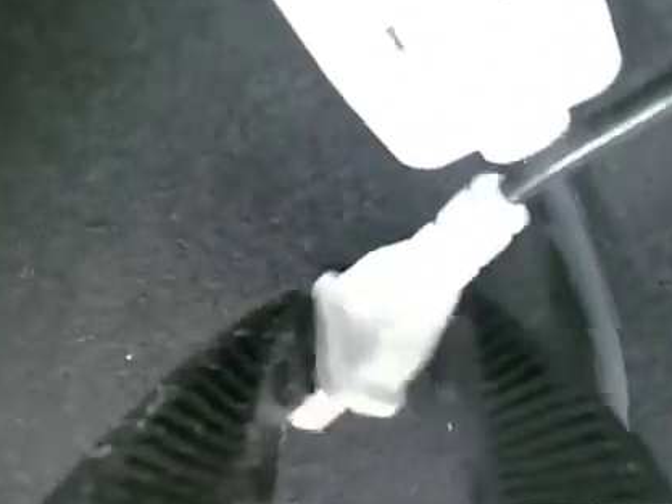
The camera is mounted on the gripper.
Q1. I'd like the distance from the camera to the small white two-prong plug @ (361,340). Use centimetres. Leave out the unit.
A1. 12.1

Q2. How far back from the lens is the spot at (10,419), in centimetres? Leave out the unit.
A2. 15.8

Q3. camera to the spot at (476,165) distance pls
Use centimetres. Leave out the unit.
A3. 10.8

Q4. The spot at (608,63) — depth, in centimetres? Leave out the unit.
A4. 9.1

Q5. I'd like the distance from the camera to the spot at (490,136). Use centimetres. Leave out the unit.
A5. 10.1

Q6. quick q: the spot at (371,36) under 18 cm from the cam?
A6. yes

